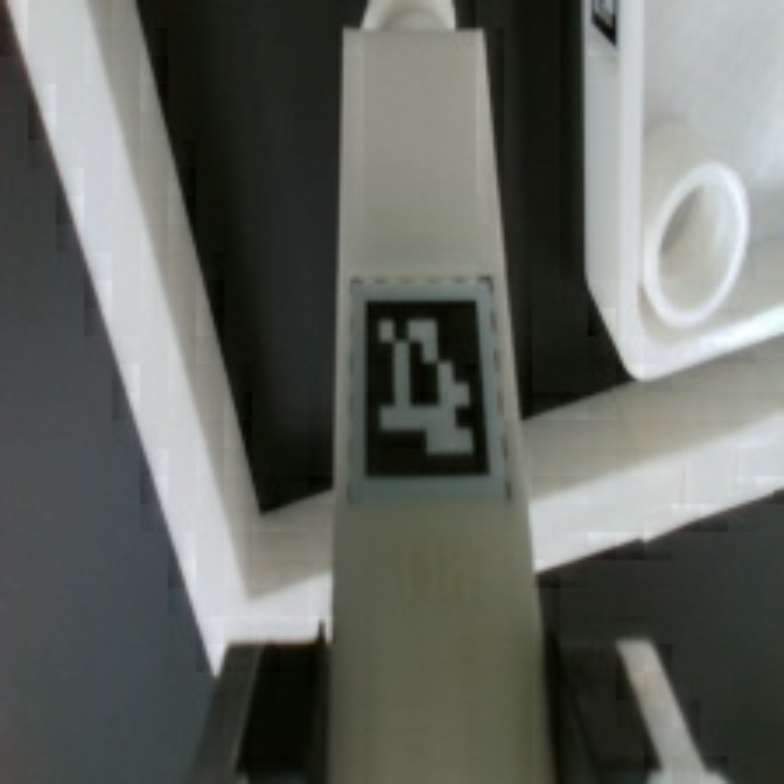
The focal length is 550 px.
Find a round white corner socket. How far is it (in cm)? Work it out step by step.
Position in the image: (694, 218)
Opposite edges: (646, 226), (748, 229)
Size in pixels = sqrt((748 - 646)^2 + (229 - 226)^2) = 102 px
True size ≈ 3.4 cm
Distance = focal length * true size / size in pixels = 550 * 3.4 / 102 = 18.3 cm
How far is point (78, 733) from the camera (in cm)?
27.5
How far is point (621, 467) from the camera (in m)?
0.21
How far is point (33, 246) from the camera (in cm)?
19.8
